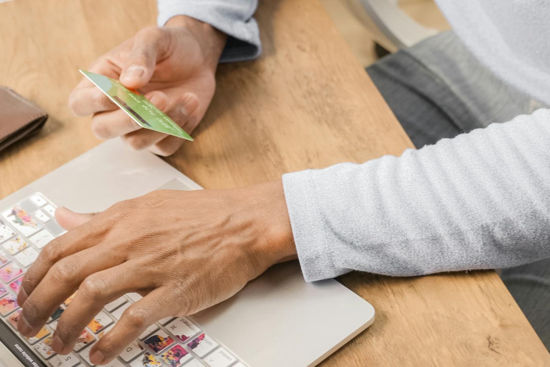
Distance of the credit card at (x=136, y=106) from camera < 300 mm?
(a) No
(b) Yes

(a) No

Need to know the nearer one: the surface at (x=340, y=98) or the surface at (x=188, y=353).
(a) the surface at (x=188, y=353)
(b) the surface at (x=340, y=98)

(a) the surface at (x=188, y=353)

What's the depth to the surface at (x=475, y=106)?
(a) 310 mm
(b) 185 mm
(c) 868 mm
(d) 519 mm

(c) 868 mm

What distance is the surface at (x=278, y=311) from the camera at?
(a) 584 mm
(b) 318 mm

(a) 584 mm

